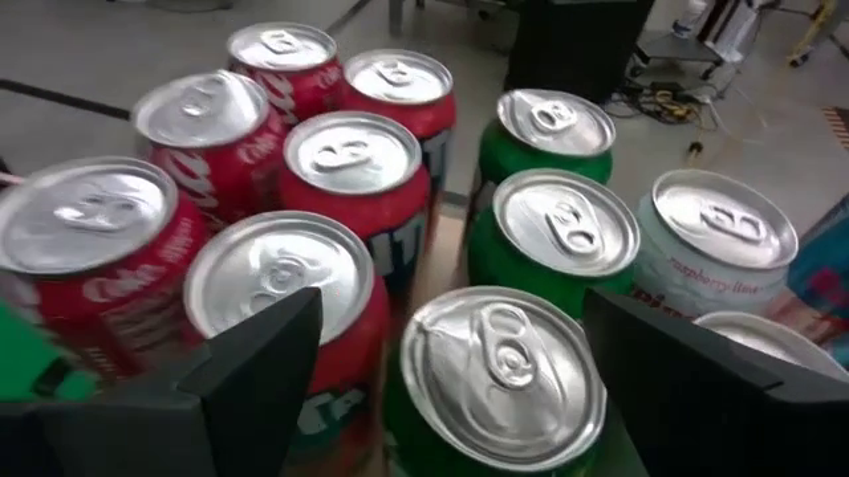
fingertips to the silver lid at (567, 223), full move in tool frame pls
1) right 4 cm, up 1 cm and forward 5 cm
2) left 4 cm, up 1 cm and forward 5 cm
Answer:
1) right 4 cm, up 1 cm and forward 5 cm
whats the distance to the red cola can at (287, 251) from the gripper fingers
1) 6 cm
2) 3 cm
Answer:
1) 6 cm
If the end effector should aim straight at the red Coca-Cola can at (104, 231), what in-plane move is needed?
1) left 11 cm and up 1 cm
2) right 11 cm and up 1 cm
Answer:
1) left 11 cm and up 1 cm
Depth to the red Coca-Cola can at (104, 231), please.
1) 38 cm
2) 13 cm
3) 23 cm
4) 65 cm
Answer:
2) 13 cm
